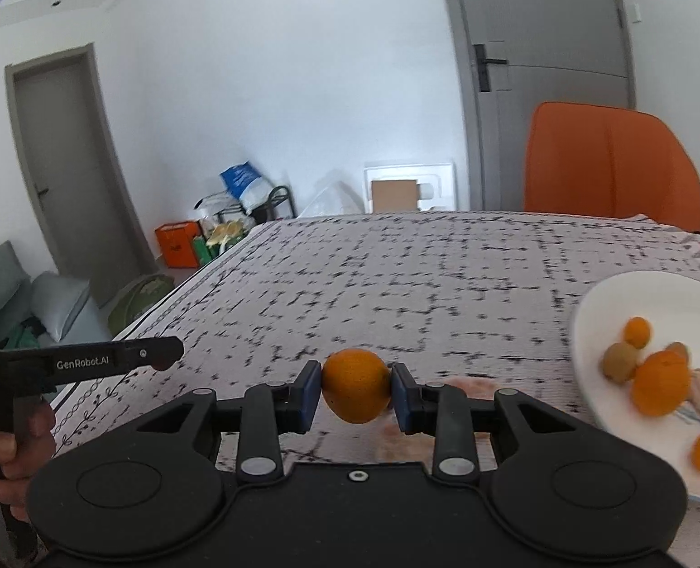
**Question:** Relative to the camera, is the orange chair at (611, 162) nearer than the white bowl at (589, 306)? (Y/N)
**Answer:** N

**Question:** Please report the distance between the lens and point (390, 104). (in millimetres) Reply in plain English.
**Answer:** From the viewpoint of this photo, point (390, 104) is 1478 millimetres away.

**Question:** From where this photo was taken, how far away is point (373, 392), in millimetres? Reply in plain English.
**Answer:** The camera is separated from point (373, 392) by 123 millimetres.

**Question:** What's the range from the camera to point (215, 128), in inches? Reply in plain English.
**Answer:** Looking through the camera, point (215, 128) is about 72.9 inches away.

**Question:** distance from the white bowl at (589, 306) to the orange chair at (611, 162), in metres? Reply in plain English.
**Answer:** Measured in 3D, the distance from the white bowl at (589, 306) to the orange chair at (611, 162) is 0.592 metres.

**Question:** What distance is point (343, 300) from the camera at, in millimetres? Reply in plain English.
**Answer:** The camera sees point (343, 300) at a depth of 313 millimetres.

